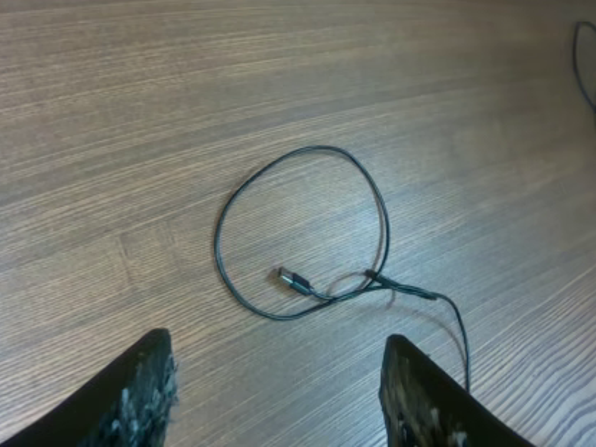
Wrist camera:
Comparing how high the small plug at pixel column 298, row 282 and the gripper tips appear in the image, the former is higher.
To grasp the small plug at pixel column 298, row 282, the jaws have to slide right.
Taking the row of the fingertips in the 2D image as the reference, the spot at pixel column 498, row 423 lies below it.
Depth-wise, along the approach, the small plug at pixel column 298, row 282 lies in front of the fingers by 10 inches.
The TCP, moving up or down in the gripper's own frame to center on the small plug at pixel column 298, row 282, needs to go 7 inches down.
